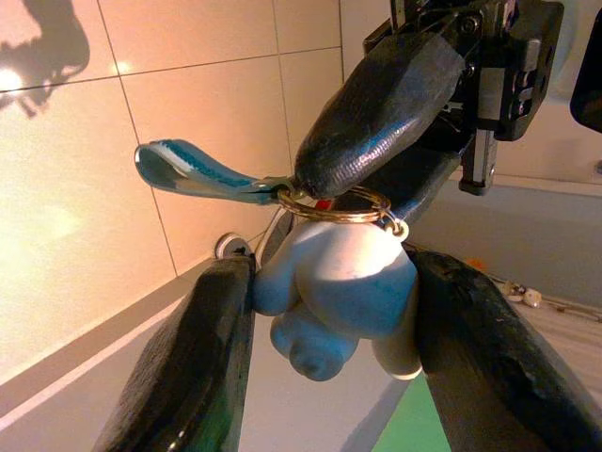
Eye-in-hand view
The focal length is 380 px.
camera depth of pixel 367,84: 9 cm
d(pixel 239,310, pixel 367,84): 6 cm
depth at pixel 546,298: 110 cm
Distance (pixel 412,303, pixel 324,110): 5 cm
